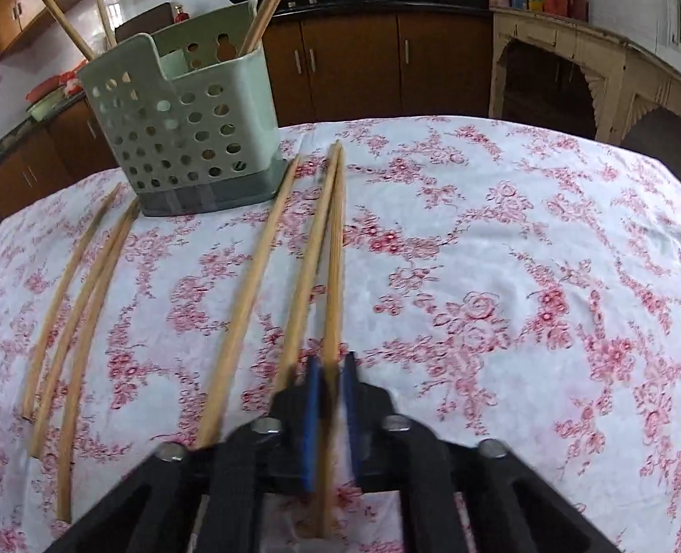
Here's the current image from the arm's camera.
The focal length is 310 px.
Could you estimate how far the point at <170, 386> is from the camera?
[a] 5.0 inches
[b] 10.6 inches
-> [a]
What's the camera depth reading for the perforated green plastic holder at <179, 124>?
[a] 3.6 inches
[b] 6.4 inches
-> [b]
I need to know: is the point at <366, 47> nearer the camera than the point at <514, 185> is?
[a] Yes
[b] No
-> [b]
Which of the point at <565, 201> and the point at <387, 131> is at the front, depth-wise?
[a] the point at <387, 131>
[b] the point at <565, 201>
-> [b]
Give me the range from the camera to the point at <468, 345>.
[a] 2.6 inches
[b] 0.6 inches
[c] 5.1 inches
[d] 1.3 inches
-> [c]
